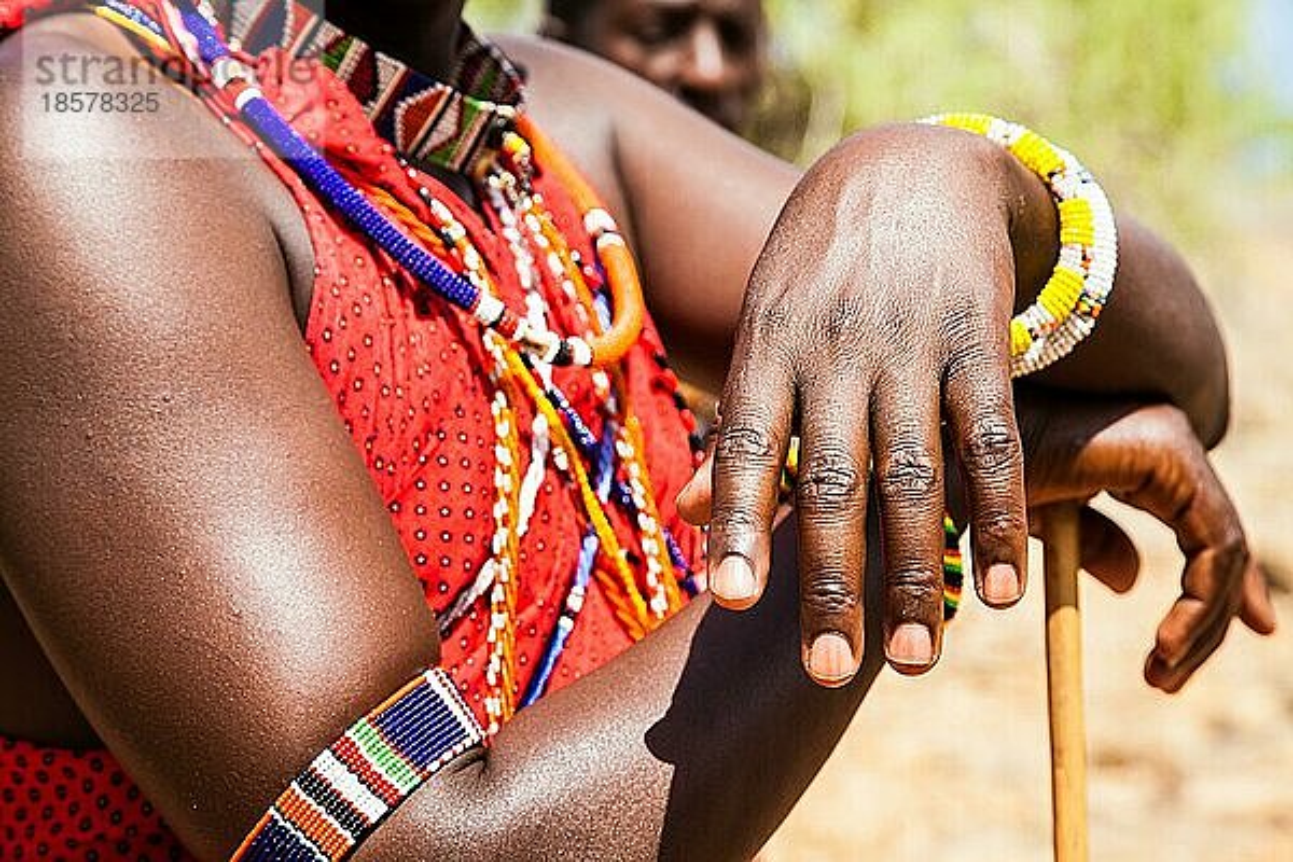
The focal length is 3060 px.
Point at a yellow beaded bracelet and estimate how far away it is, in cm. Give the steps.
Location: (1076, 244)
Opposite edges: (1035, 132), (1076, 345)
Size in the image = √((1076 − 1035)² + (345 − 132)²) = 217 px
Actual size ≈ 7.0 cm
Depth = focal length × actual size / size in the image = 3060 × 7.0 / 217 = 98.7 cm
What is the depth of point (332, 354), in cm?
95.1
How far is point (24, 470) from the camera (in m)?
0.884
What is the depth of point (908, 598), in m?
0.835
